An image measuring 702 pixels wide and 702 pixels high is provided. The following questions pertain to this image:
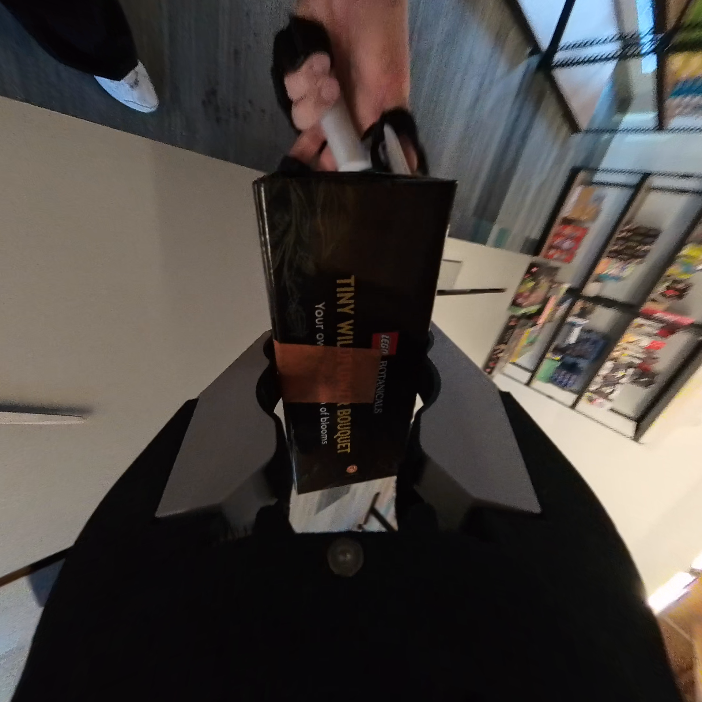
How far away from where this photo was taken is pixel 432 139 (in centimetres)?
161.0

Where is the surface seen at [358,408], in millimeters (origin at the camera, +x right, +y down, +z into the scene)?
(3, 23, 117)

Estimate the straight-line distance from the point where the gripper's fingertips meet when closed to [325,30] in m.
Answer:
0.222

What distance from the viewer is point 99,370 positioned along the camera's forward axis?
1.236 ft

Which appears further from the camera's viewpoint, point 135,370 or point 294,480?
point 135,370

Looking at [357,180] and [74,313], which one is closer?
[357,180]

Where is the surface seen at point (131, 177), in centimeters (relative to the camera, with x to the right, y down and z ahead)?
(-23.5, -18.5, 31.4)

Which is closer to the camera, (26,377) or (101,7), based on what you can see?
(26,377)

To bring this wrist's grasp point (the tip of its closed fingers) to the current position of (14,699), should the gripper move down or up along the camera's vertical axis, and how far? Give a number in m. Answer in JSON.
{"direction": "down", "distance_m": 0.060}

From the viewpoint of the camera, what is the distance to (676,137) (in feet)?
9.735

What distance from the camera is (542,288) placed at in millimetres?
1673

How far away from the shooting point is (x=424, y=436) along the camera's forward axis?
0.251 feet

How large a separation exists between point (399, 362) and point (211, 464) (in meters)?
0.069

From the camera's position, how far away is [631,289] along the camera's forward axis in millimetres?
3374

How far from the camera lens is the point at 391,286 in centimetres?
9.5

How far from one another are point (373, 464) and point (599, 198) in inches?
172.06

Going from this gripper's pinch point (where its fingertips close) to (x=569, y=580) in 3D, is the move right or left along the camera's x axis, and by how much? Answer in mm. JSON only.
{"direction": "right", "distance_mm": 39}

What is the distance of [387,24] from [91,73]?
85.2 cm

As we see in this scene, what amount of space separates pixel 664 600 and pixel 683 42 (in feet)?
13.896

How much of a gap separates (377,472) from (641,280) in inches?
181.54

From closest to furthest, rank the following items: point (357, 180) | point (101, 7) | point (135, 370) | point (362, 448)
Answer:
point (357, 180) < point (362, 448) < point (135, 370) < point (101, 7)

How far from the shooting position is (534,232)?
3247 mm

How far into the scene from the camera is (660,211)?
312.6cm

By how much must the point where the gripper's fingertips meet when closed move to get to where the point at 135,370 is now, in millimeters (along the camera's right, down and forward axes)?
(-296, 40, 253)

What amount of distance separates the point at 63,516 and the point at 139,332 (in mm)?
303

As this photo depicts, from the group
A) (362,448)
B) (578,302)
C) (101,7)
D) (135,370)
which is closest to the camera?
(362,448)

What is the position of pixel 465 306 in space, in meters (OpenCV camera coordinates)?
(0.450, -0.176, 1.161)
